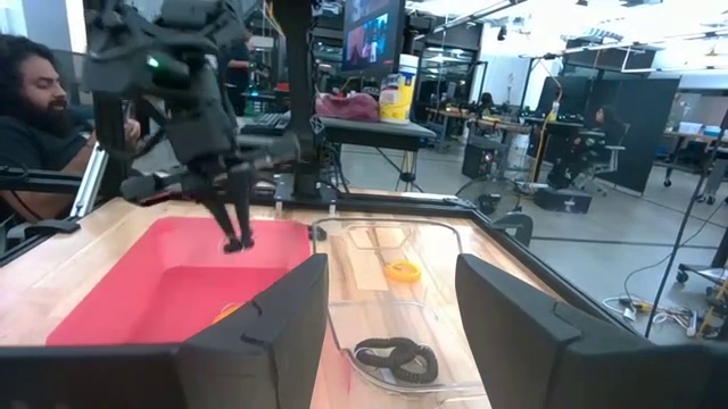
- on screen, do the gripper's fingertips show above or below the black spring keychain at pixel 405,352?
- above
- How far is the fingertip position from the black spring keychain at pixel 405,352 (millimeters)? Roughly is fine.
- about 294 millimeters
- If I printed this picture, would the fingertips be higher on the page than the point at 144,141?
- no
